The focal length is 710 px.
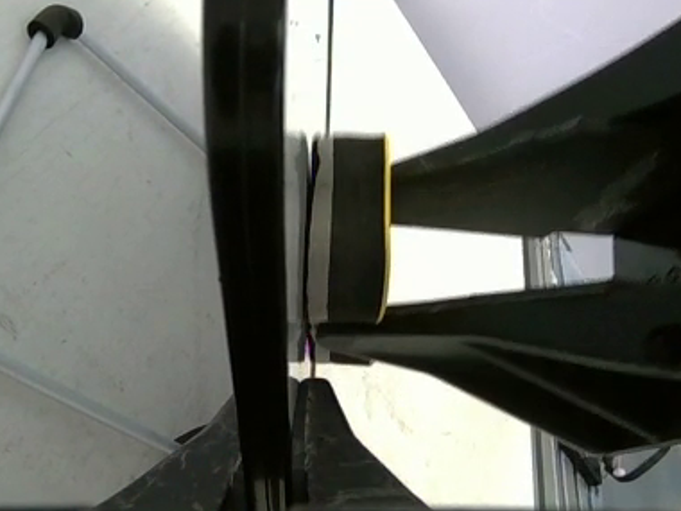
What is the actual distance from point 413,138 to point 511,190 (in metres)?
0.428

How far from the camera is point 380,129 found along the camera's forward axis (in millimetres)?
532

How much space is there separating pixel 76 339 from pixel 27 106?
0.085 meters

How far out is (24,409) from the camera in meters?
0.191

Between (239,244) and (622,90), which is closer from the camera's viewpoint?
(239,244)

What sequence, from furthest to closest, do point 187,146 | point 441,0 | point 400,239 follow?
point 441,0
point 400,239
point 187,146

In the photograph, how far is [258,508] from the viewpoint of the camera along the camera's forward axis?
0.289 ft

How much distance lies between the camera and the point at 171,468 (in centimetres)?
9.1

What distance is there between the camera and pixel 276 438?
8.1cm

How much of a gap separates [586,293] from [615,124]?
0.035 meters

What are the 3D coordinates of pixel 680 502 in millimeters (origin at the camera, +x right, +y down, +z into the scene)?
(443, 323, 906)

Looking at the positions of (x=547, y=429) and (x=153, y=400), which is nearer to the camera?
(x=547, y=429)

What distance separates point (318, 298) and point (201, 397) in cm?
12.6

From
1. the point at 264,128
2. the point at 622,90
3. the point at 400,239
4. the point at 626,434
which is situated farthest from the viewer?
the point at 400,239

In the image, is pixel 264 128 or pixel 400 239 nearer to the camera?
pixel 264 128

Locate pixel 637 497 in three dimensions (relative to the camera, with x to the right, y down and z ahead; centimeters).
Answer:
(31.2, 25.4, 72.9)

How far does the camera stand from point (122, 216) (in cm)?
26.0

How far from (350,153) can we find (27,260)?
0.398 feet

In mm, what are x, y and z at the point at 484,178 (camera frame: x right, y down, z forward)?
(33, -17, 164)

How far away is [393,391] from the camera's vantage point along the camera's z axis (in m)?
0.377

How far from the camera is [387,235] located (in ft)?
0.476

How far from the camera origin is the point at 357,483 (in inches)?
3.39
